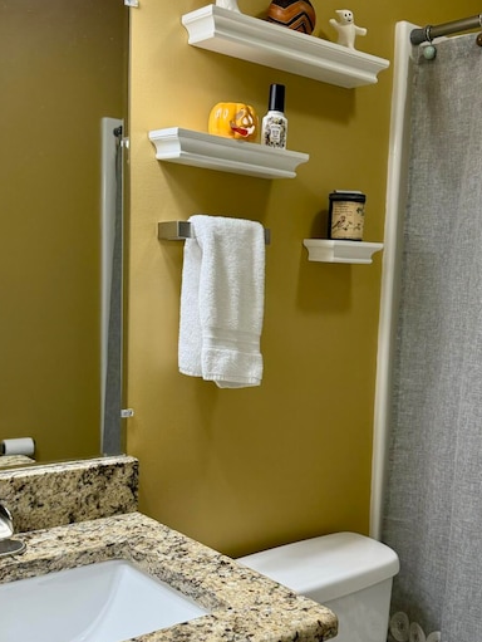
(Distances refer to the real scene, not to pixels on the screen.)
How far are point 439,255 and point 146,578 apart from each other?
3.35ft

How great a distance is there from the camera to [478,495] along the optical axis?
1.63m

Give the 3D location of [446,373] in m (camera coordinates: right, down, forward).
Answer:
(0.47, 0.12, 1.75)

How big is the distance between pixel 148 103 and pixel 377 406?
0.91m

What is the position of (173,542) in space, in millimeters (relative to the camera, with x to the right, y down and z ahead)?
(-110, 362, 1257)

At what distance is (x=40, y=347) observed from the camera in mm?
1329

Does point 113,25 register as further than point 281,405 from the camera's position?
No

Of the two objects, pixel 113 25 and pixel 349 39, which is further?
pixel 349 39

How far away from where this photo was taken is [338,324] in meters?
1.79

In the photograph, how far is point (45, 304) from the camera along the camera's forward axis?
4.38 feet

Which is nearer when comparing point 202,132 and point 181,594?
point 181,594

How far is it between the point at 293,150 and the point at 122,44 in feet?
1.43

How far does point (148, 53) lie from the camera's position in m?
1.42

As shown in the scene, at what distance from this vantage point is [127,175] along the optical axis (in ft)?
4.61

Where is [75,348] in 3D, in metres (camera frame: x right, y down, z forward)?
(-0.29, 0.05, 1.37)

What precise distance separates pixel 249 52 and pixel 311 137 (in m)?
0.27

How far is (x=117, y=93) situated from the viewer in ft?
4.58

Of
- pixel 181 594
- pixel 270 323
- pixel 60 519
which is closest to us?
pixel 181 594

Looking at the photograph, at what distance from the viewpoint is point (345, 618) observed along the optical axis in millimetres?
1564

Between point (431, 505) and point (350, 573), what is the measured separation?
0.33 meters

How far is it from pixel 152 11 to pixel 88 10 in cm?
12

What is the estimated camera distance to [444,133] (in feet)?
5.87

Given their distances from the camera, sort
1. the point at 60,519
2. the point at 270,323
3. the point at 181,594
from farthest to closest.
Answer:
the point at 270,323, the point at 60,519, the point at 181,594
